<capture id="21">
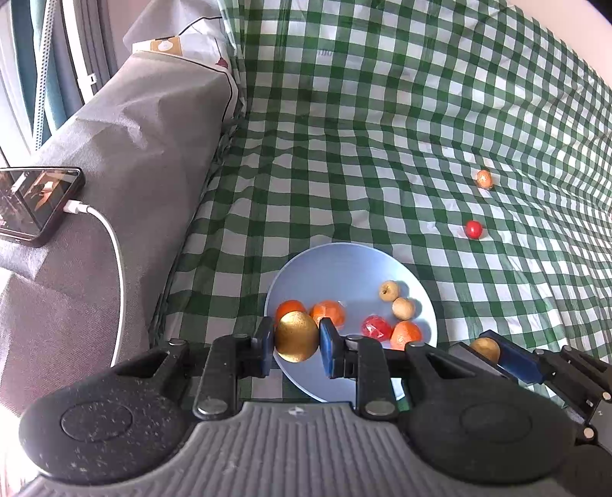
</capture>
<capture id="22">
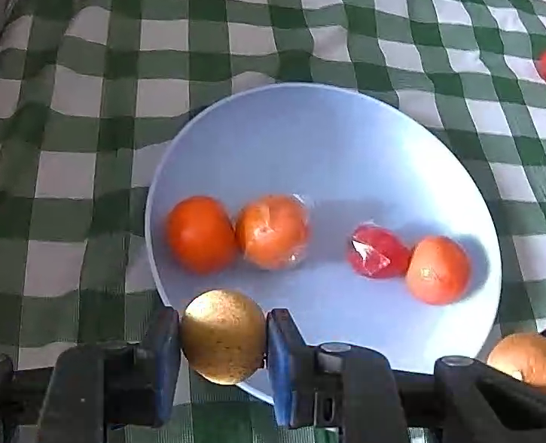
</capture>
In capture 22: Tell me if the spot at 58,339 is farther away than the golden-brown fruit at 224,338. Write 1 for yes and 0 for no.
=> 1
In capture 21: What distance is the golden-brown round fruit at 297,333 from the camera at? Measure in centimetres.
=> 13.3 cm
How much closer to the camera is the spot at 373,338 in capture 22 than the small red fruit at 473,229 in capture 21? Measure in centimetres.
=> 12.4 cm
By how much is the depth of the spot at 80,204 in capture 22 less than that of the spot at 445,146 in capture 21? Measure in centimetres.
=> 26.6 cm
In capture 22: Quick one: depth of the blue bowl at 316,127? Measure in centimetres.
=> 33.5 cm
